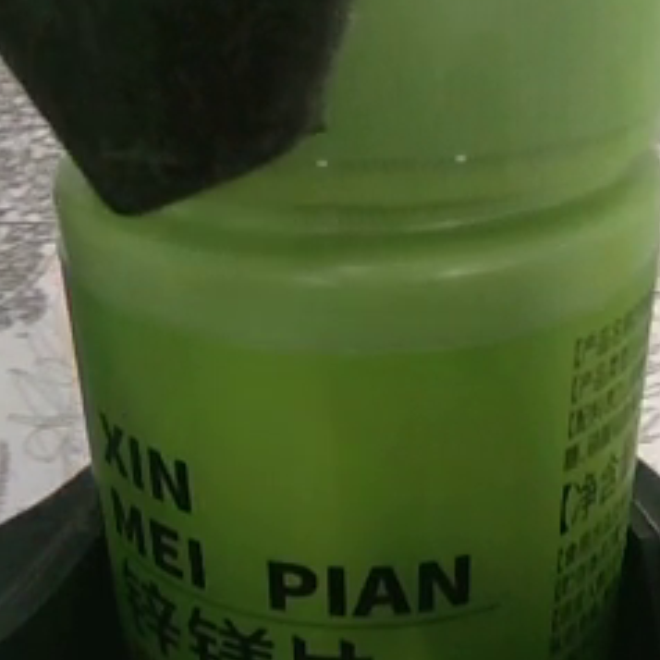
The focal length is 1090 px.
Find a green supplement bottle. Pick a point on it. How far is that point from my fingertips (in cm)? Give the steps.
Where the fingertips would meet: at (373, 441), depth: about 14.9 cm
Green supplement bottle: at (361, 359), depth: about 7.5 cm
Ahead = object depth - fingertip depth = 7.5 - 14.9 = -7.4 cm
Right of the fingertips: about 0.0 cm
Down from the fingertips: about -1.5 cm
Straight-line distance = sqrt(ahead^2 + right^2 + down^2) = sqrt((-7.4)^2 + 0.0^2 + (-1.5)^2) = 7.6 cm
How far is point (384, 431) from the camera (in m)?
0.077
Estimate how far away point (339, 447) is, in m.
0.077
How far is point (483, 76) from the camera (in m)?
0.070
